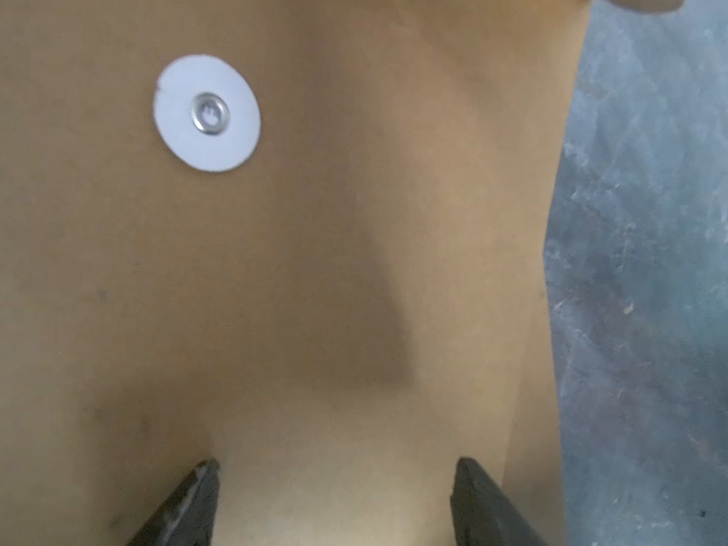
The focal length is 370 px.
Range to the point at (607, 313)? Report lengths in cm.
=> ~18.2 cm
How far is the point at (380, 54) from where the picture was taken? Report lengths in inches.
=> ~4.2 in
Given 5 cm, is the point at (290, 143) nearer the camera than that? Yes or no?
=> no
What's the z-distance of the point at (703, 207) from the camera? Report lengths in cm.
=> ~22.2 cm
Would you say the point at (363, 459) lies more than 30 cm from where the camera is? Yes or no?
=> no
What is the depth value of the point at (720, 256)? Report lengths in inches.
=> ~9.3 in
